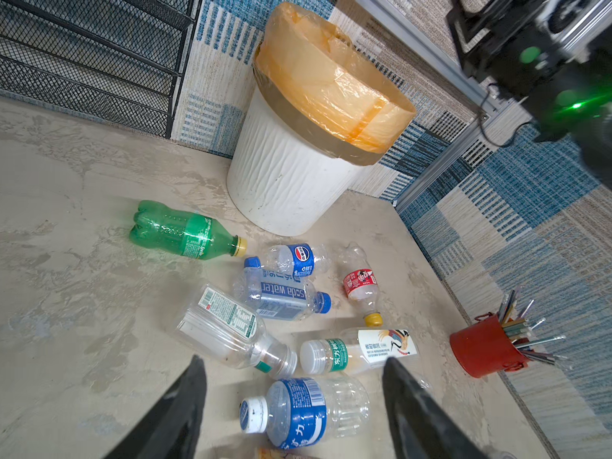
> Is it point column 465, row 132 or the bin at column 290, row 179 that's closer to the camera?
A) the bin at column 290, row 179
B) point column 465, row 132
A)
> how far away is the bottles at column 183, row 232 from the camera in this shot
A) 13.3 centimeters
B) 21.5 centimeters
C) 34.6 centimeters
C)
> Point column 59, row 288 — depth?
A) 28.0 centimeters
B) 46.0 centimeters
A)
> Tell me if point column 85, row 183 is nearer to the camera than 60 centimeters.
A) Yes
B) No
A)
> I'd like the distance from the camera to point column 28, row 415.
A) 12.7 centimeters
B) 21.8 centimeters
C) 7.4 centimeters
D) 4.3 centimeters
B)
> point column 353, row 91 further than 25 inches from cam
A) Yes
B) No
B)
